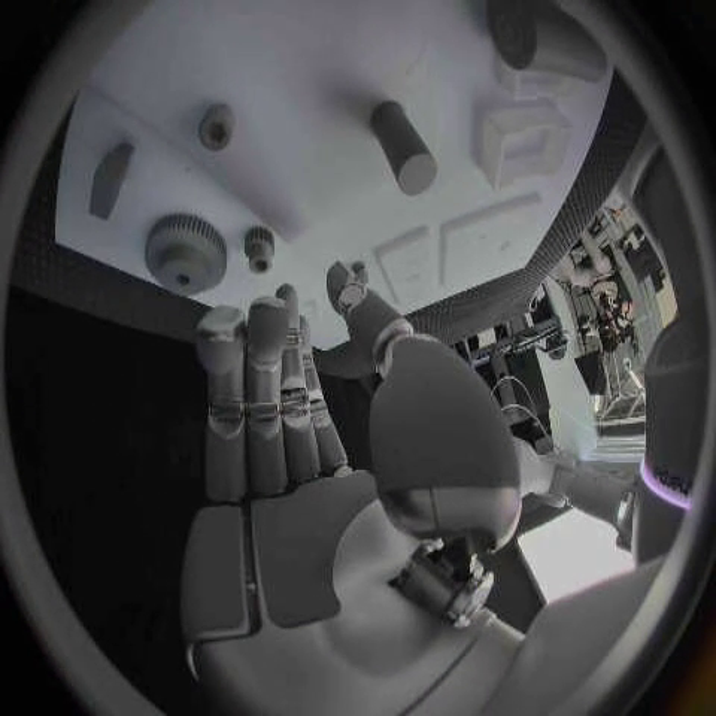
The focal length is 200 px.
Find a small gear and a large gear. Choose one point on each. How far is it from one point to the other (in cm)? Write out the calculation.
Small gear: at (261, 243), depth ~ 11.8 cm
Large gear: at (187, 248), depth ~ 9.6 cm
Difference across the image ~ 4.5 cm
Depth difference = 11.8 - 9.6 = 2.2 cm
Straight-line distance = sqrt(difference across the image**2 + depth difference**2) = sqrt(4.5**2 + 2.2**2) = 5.0 cm
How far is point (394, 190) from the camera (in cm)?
11.9
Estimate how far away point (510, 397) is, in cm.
82.3
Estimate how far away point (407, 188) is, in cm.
6.6
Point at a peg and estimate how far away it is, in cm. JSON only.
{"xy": [404, 146], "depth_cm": 5.6}
